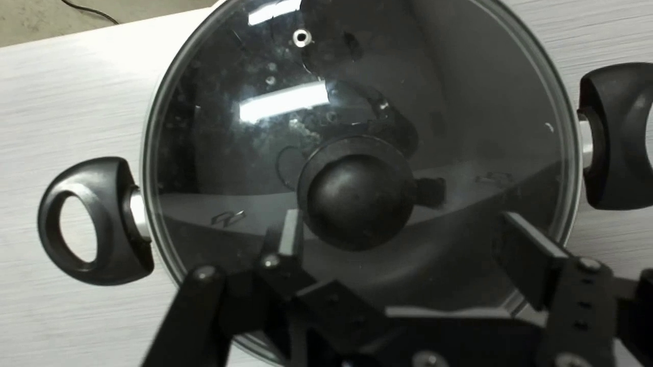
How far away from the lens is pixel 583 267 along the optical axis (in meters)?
0.116

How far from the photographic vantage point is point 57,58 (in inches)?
12.24

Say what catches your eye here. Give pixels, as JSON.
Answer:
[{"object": "lid", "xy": [474, 102]}]

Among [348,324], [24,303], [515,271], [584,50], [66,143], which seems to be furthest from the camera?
[24,303]

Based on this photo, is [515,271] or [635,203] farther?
[635,203]

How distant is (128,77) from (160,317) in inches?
8.71

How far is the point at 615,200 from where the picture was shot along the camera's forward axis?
0.213 meters

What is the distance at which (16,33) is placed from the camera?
1.148 metres

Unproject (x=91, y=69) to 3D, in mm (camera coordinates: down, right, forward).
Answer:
(-96, -197, 311)

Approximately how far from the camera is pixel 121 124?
0.319 metres

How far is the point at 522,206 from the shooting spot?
0.198 m

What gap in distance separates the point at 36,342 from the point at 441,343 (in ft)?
1.436

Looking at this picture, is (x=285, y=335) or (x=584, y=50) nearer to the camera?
(x=285, y=335)

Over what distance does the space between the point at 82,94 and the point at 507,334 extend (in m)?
0.354

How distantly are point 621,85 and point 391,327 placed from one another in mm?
196

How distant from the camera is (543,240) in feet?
0.439

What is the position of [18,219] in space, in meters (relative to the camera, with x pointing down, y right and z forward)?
(0.032, -0.283, 0.343)

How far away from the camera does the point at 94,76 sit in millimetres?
312
